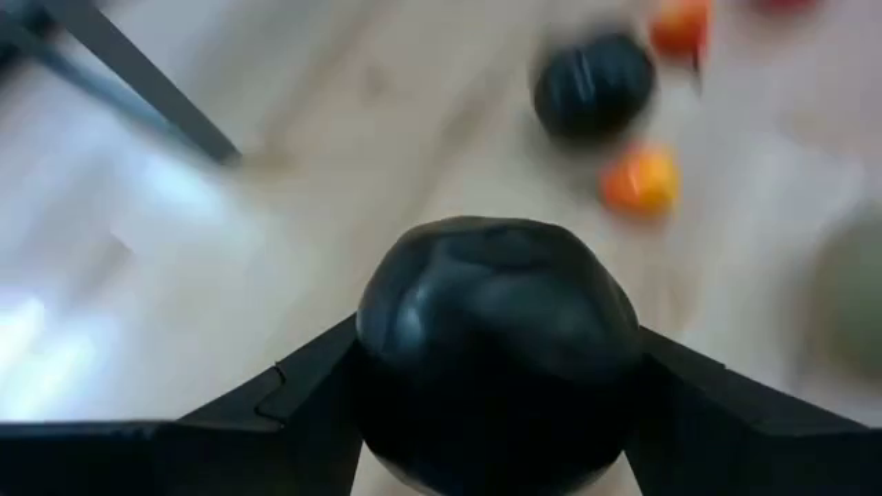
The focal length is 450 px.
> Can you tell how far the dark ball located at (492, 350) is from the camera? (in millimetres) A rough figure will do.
About 72 millimeters.
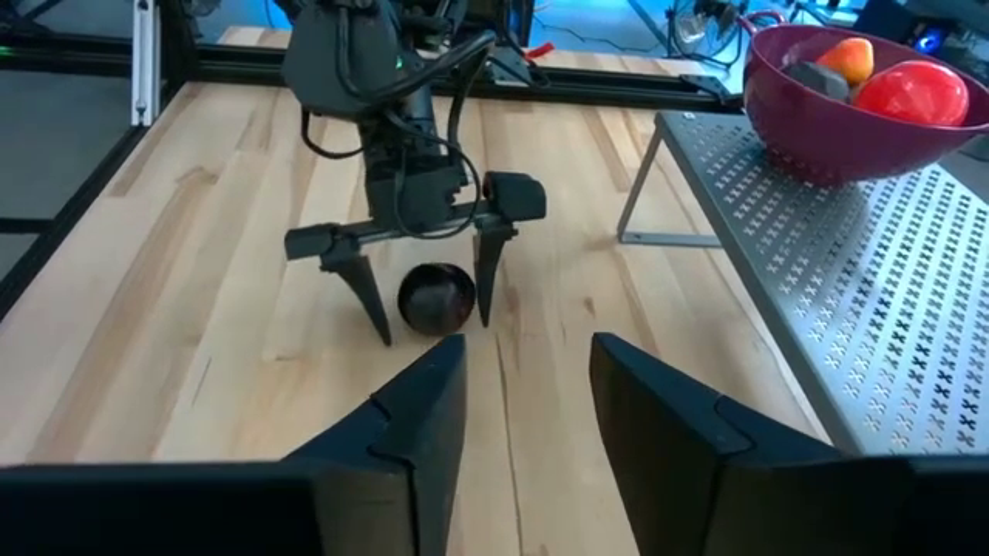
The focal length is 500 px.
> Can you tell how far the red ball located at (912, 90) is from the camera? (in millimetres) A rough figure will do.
About 289 millimeters.
